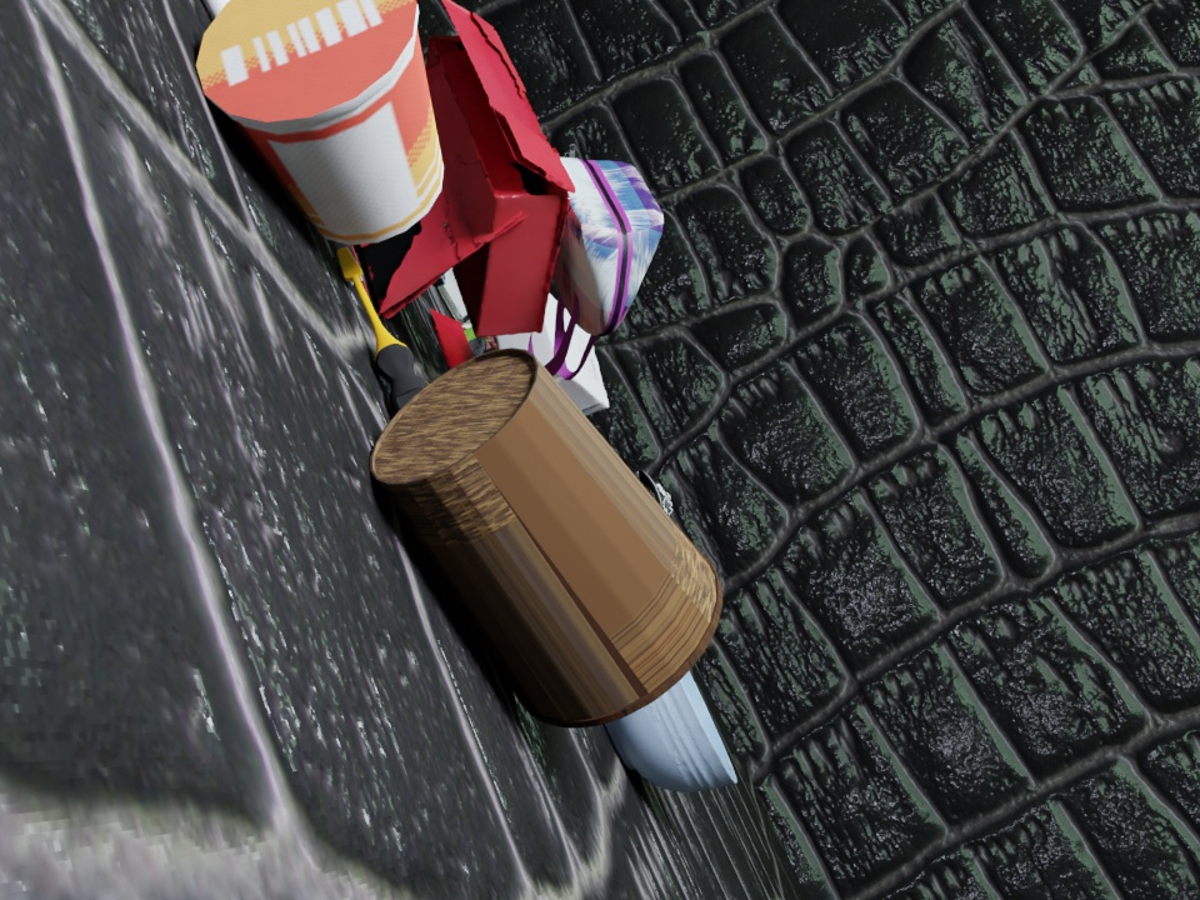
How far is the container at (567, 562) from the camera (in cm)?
60.7
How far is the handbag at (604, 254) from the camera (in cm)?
85.6
